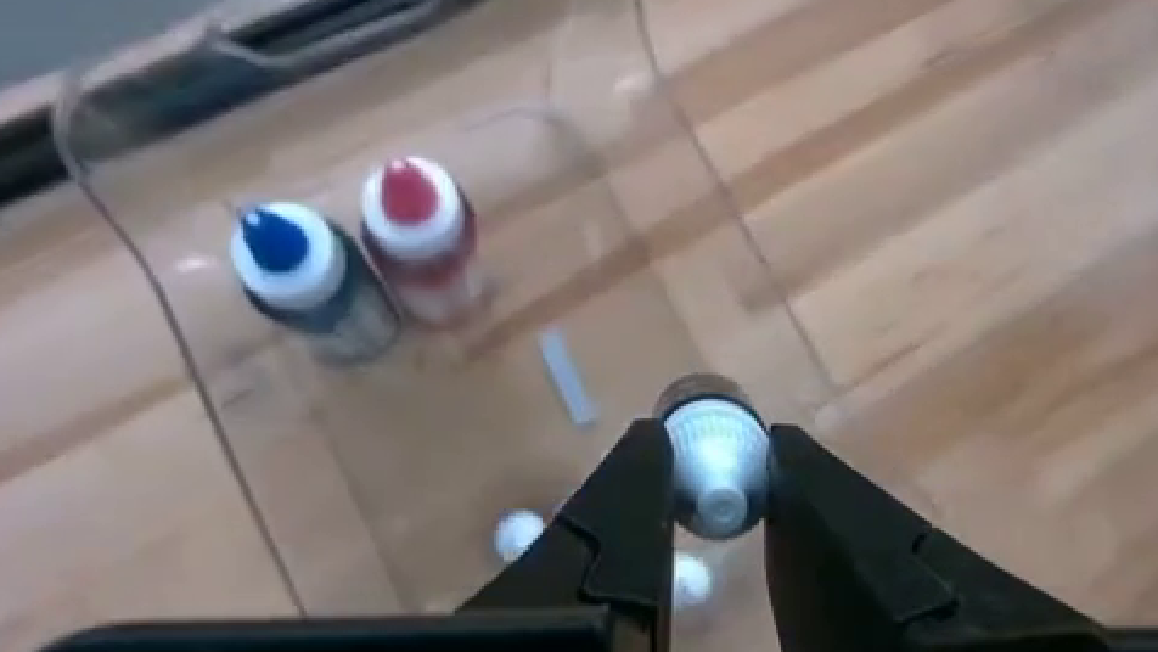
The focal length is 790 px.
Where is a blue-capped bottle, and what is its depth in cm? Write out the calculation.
Location: (310, 283)
Opposite edges: (275, 319), (352, 242)
Apparent span = sqrt((352 - 275)**2 + (319 - 242)**2) = 109 px
Physical span ~ 3.1 cm
Distance = focal length * physical span / apparent span = 790 * 3.1 / 109 = 22.5 cm
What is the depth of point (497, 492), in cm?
31.0
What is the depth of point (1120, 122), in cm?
39.9
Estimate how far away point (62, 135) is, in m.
0.30
